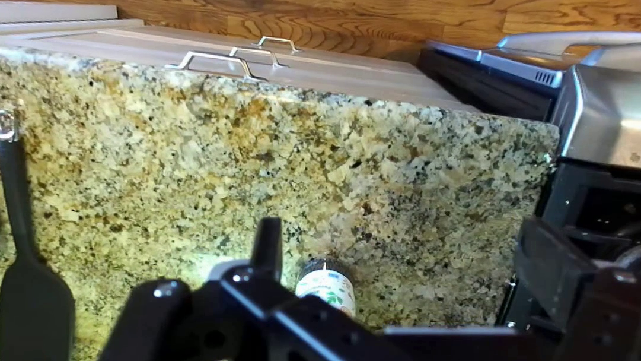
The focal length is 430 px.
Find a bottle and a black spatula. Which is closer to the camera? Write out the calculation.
Bottle: at (325, 286), depth ≈ 45.3 cm
Black spatula: at (34, 305), depth ≈ 54.2 cm
Compare the depths: 45.3 < 54.2
Closer to the camera: bottle
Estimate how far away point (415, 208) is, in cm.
48.1
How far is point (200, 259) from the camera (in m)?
0.517
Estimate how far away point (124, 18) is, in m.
1.303
